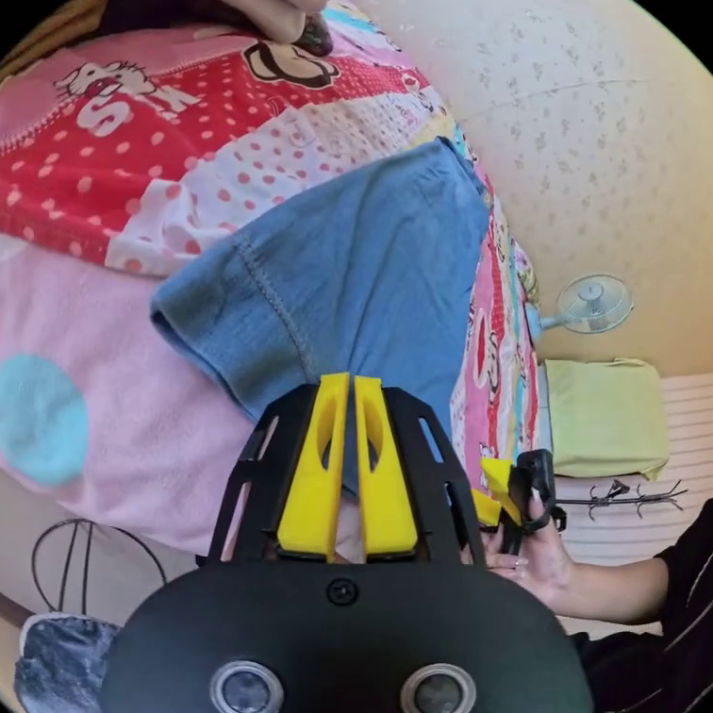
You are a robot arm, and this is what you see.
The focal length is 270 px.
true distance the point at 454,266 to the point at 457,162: 0.432 metres.
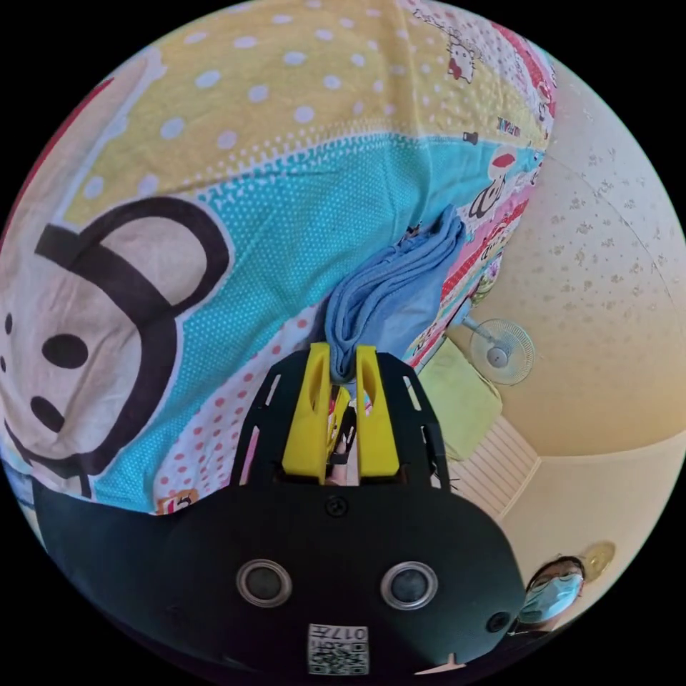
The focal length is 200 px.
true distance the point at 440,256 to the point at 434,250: 0.010 metres.
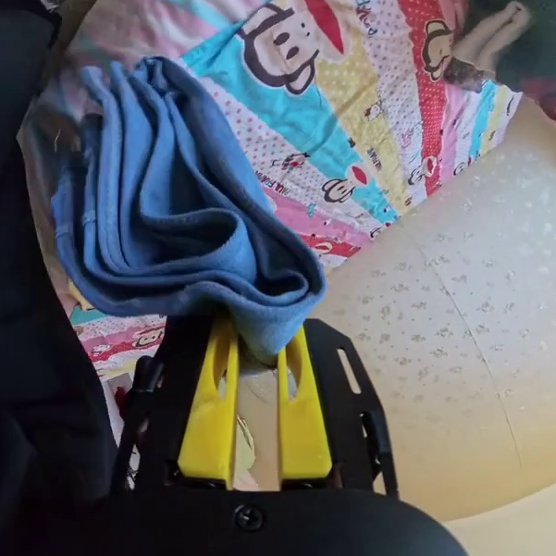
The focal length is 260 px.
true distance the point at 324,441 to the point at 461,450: 1.956 metres.
